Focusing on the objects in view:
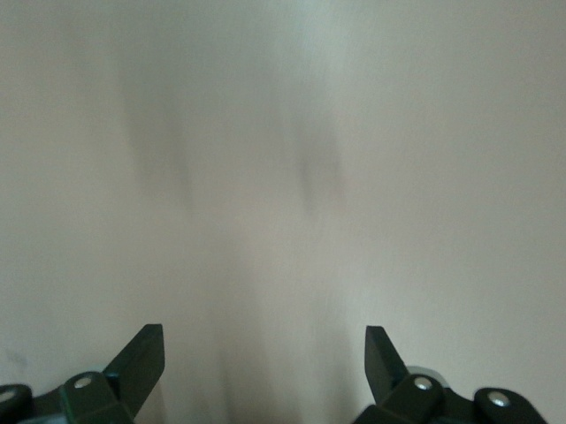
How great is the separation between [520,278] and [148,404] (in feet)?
1.08

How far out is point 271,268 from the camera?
282mm

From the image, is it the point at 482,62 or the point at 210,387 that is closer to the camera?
the point at 482,62

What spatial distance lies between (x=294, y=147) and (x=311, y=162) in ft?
0.06

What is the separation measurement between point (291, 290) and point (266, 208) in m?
0.07

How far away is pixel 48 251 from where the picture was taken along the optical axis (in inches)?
11.50

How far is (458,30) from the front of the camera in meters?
0.26

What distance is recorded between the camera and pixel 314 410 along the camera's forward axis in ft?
0.95

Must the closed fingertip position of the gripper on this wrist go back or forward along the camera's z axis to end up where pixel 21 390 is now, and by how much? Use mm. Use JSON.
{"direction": "back", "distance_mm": 66}

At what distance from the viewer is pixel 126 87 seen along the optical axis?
0.28m

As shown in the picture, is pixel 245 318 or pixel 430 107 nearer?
pixel 430 107

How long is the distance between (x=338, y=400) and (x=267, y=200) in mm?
179

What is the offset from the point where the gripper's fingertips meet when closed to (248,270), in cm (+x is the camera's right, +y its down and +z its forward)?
(-2.0, -1.7, 11.9)

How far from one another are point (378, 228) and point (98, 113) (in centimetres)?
24.6

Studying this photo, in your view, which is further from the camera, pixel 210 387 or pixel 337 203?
pixel 210 387

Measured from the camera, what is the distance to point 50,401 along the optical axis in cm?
10.2

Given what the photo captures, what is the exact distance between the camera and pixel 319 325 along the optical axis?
283 millimetres

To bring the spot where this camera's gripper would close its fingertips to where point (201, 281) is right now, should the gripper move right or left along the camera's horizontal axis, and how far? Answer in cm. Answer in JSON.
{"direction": "left", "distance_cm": 6.0}

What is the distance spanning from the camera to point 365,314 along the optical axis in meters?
0.28

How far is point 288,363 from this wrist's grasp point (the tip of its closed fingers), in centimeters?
13.9

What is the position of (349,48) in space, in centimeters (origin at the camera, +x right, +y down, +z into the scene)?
(4.9, -12.9, 26.3)

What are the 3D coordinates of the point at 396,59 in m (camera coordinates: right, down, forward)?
(0.085, -0.120, 0.261)

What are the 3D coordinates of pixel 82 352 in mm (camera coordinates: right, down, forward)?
(-179, 120, 299)

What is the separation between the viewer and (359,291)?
10.97 inches

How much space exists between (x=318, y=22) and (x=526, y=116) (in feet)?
0.57
